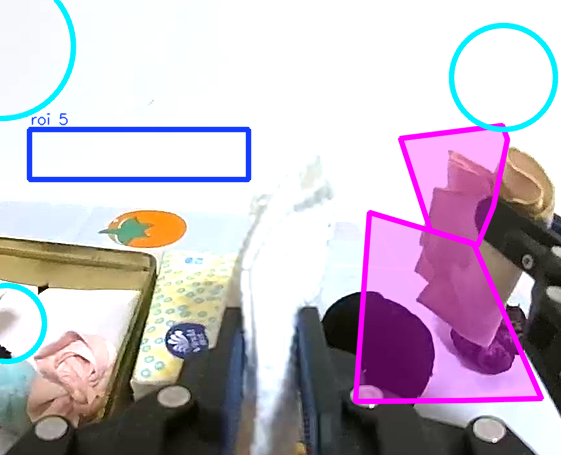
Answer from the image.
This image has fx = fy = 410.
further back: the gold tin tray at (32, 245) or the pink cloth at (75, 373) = gold tin tray
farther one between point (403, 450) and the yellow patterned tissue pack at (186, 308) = yellow patterned tissue pack at (186, 308)
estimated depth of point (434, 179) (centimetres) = 48
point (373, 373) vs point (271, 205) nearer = point (271, 205)
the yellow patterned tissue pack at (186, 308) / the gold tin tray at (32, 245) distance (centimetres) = 14
